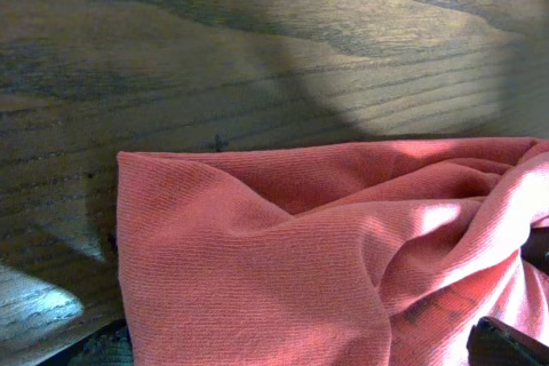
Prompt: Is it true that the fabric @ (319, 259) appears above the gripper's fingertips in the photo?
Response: Yes.

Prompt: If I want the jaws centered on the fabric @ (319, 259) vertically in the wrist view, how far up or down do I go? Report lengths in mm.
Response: Up 16 mm.

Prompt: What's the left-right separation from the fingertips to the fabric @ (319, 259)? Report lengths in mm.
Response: Right 5 mm.

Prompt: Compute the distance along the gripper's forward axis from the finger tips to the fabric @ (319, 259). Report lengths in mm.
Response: Roughly 12 mm.

